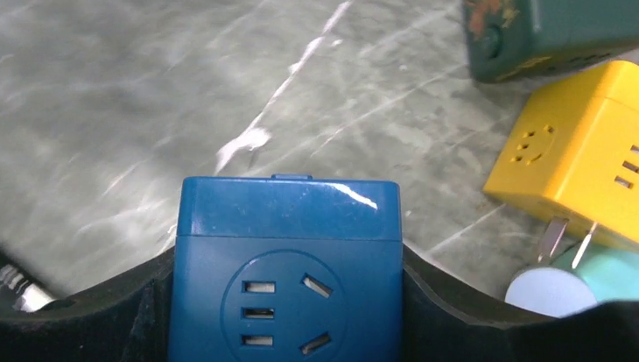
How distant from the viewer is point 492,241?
202mm

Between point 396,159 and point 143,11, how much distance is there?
15.2 centimetres

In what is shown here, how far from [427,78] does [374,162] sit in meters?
0.05

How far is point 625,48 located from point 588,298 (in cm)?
10.5

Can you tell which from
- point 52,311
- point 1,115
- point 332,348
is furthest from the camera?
point 1,115

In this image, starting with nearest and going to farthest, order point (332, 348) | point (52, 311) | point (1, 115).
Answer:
point (52, 311), point (332, 348), point (1, 115)

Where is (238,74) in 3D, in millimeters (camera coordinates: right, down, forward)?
(-42, -55, 197)

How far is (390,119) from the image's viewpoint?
0.653 feet

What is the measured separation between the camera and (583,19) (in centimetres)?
14.2

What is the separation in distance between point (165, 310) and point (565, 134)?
0.16 m

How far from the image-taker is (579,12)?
0.14 meters

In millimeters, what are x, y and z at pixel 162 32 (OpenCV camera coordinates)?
(-81, -77, 195)

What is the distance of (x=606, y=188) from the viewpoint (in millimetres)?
142

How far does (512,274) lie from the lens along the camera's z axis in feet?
0.67

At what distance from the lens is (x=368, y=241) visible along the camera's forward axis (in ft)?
0.32

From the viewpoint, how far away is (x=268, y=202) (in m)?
0.10

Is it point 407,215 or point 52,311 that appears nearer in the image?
point 52,311

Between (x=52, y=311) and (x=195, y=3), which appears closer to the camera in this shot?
(x=52, y=311)

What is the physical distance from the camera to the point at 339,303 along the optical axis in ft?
0.30

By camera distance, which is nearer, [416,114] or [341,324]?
[341,324]

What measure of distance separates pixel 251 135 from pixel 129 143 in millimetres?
64

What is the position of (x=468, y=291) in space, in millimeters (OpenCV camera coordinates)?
(34, 25, 87)

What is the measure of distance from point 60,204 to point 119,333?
0.16 meters
